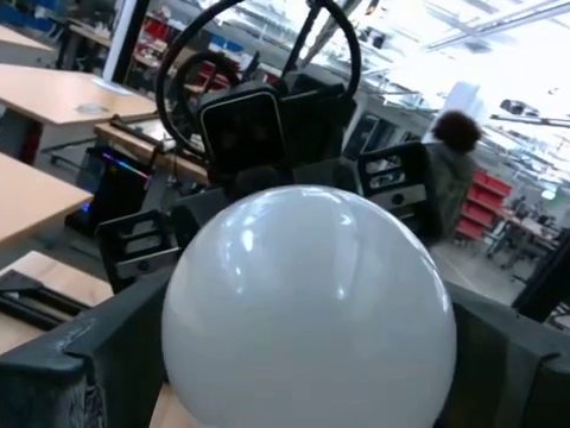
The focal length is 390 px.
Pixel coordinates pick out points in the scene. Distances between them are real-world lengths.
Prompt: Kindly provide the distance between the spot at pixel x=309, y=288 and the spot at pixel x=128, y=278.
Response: roughly 0.15 m

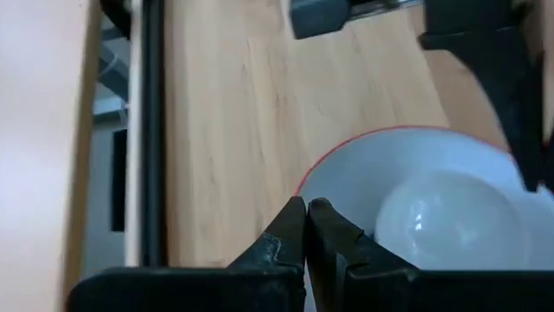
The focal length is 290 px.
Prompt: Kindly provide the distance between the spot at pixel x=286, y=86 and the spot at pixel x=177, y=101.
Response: roughly 0.12 m

